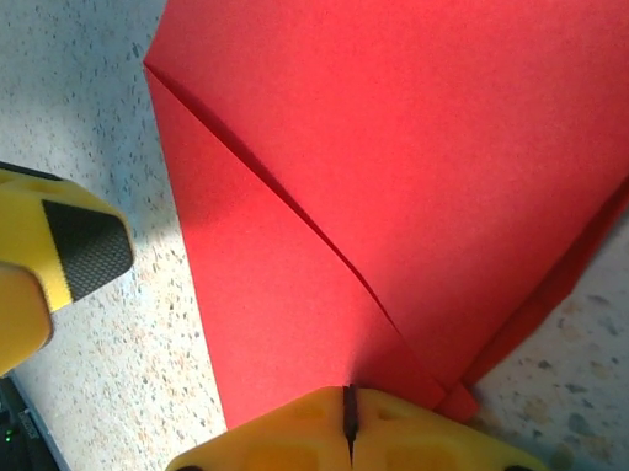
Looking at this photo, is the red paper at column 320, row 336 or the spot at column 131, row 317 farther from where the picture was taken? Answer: spot at column 131, row 317
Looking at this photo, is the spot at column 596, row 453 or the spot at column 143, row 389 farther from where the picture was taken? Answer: spot at column 143, row 389
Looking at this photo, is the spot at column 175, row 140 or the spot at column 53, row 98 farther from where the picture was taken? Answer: spot at column 53, row 98
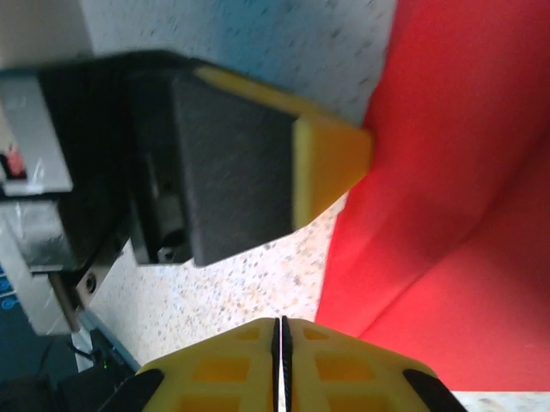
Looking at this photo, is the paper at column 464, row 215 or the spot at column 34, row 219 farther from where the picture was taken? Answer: paper at column 464, row 215
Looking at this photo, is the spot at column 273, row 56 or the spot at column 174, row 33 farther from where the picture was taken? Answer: spot at column 174, row 33
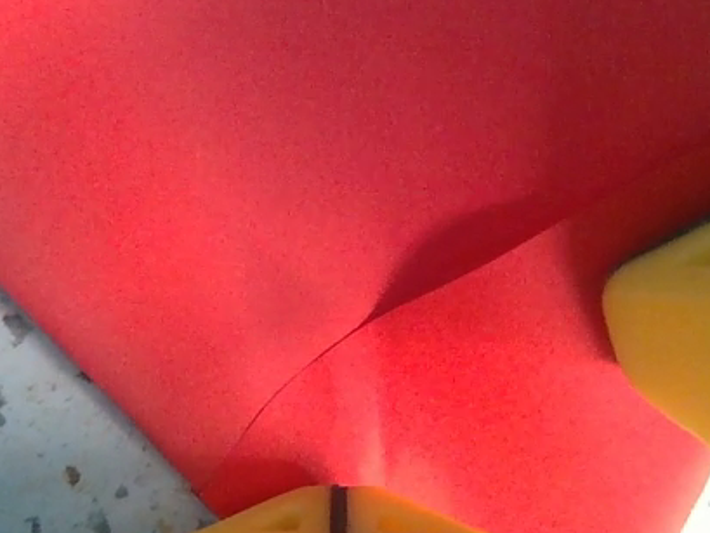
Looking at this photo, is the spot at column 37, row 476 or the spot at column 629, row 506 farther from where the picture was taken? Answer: spot at column 629, row 506
